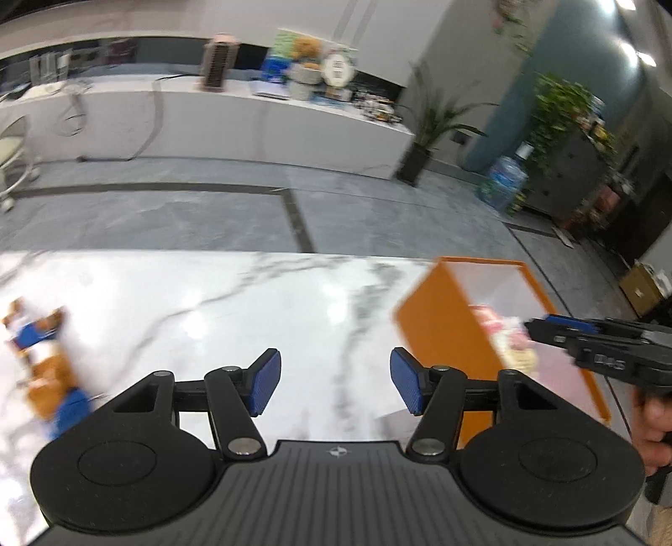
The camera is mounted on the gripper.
### Need to know if point (x=186, y=219) is further from the camera than point (x=382, y=204). Yes or no?
No.

### I'm checking: point (x=256, y=116) further than 50 cm from the camera? Yes or no?
Yes.

### Estimate the depth separation of point (x=438, y=32) relative to point (x=292, y=529). Reply in plain English.
The front-to-back separation from point (x=292, y=529) back to point (x=438, y=32) is 118 cm.

### How far away does point (x=460, y=101) sit from the point where this was shot? Reply in plain English.
From where the picture was taken, point (x=460, y=101) is about 162 cm away.

### In this picture, how far from the camera is point (x=292, y=352)? Reply in plain English.
The photo places point (x=292, y=352) at a depth of 33 cm.

### What is the direct line distance between point (x=438, y=32) and point (x=256, y=116)? Reply in plain English.
Straight-line distance, point (x=438, y=32) to point (x=256, y=116): 109 cm.

